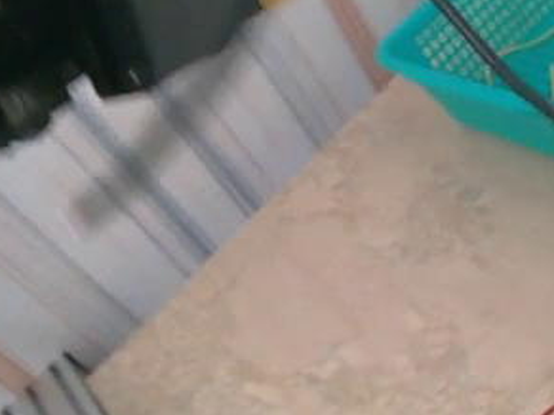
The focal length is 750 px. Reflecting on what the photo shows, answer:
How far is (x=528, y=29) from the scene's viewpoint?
736 millimetres

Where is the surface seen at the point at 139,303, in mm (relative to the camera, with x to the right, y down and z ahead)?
(-146, 104, 838)

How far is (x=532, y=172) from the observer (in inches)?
24.45

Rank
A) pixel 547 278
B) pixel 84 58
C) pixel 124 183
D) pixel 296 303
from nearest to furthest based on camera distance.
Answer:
pixel 84 58 → pixel 547 278 → pixel 296 303 → pixel 124 183

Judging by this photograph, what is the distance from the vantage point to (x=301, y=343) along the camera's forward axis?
63.4cm

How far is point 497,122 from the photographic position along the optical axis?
2.061 feet

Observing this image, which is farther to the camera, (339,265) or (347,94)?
(347,94)

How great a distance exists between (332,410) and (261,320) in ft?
0.438

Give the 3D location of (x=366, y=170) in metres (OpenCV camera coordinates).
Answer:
(0.090, -0.037, 0.744)

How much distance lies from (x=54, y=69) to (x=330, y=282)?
49.7 centimetres

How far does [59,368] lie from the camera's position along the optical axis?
0.795 metres

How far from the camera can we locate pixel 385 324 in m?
0.597

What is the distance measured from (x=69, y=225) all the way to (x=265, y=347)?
0.251 m

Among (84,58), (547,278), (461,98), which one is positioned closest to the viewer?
(84,58)

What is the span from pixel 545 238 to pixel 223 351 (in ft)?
0.978

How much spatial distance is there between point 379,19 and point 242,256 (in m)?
0.338

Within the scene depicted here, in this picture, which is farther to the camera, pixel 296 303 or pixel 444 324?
pixel 296 303

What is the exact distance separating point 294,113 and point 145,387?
1.127 ft

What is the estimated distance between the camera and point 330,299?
65.0 cm

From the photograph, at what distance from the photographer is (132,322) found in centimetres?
84.0

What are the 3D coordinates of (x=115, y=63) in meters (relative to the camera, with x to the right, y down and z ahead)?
(-0.040, -0.036, 0.191)

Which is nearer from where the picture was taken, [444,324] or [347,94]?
[444,324]

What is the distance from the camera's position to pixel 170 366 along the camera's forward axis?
2.316 ft
